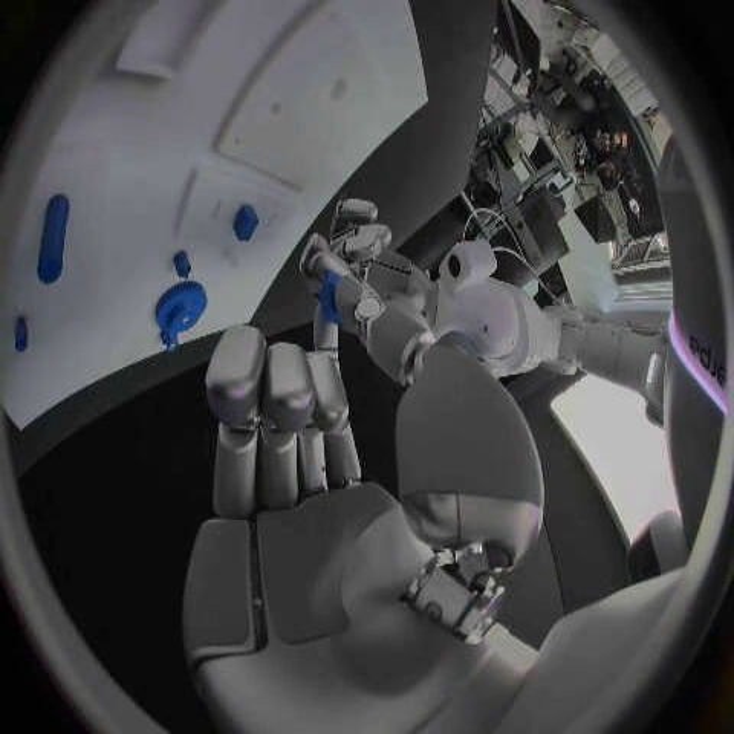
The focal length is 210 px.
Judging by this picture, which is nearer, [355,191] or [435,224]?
[355,191]

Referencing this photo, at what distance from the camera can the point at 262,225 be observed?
18.6cm

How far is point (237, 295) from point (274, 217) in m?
0.121

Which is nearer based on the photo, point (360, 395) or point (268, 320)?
point (268, 320)

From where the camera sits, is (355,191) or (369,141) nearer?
(369,141)

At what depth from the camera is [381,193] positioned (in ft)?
0.978

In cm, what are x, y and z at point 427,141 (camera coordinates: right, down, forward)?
(9.8, -26.8, 22.8)

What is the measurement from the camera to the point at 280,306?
0.415m

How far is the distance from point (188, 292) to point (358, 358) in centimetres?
126.8

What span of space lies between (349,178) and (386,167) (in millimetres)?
67

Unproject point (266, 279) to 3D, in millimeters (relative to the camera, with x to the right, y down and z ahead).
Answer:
(-146, -107, 286)

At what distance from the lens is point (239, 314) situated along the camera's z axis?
306 mm

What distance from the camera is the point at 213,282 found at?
7.75 inches

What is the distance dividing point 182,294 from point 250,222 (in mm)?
96

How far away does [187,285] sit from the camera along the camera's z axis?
0.162m

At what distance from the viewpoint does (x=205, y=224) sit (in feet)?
0.428

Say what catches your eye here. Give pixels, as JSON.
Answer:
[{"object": "gear", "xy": [178, 306]}]

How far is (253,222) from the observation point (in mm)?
149
